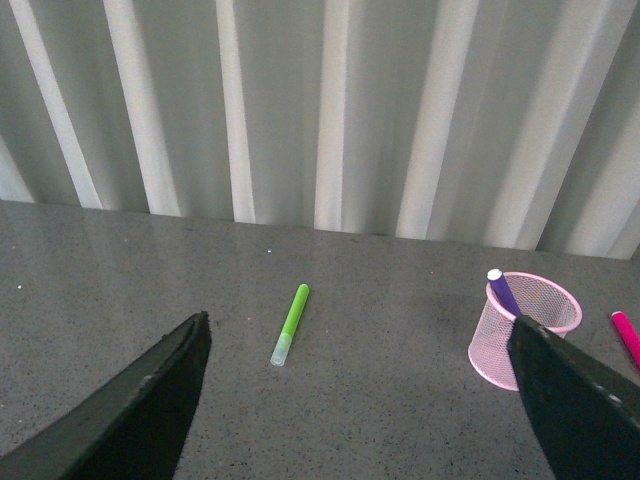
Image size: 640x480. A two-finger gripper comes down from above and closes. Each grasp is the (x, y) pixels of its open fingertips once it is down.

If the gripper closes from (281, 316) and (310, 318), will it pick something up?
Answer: Yes

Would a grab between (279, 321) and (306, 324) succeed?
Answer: Yes

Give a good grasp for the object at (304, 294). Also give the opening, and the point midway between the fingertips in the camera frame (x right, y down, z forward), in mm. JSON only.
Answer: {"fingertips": [[278, 320], [306, 325]], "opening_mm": 36, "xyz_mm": [-33, 96, 495]}

